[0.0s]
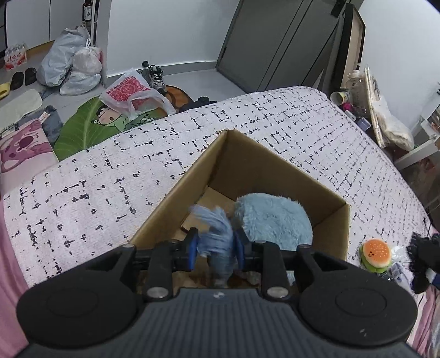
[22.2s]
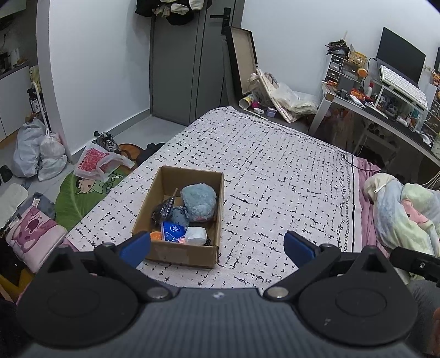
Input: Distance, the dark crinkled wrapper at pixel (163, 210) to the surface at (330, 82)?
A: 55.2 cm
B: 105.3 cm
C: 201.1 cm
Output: B
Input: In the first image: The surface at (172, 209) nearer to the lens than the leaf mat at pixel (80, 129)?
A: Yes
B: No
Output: A
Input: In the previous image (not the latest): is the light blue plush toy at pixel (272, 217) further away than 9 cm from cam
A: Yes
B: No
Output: A
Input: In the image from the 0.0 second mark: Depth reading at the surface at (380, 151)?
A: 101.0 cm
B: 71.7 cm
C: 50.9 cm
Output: C
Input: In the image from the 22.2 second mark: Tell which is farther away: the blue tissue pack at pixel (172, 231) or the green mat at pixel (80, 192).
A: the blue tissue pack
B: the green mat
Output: B
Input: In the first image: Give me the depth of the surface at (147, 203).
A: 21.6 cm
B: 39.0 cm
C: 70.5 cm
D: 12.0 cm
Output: A
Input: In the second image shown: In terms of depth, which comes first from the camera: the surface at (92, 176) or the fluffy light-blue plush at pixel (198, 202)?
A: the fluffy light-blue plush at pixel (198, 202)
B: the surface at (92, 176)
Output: A
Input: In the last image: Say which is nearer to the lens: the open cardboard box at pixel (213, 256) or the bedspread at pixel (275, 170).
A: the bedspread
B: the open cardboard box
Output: B
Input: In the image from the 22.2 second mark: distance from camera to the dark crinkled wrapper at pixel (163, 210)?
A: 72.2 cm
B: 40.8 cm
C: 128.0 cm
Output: B
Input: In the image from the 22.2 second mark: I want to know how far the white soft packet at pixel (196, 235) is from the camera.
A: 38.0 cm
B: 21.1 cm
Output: A
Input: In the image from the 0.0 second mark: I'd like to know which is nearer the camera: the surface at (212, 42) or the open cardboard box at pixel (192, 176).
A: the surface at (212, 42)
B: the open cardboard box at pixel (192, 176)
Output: B
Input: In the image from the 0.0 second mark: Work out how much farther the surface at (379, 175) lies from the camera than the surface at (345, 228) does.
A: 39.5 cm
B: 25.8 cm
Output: B
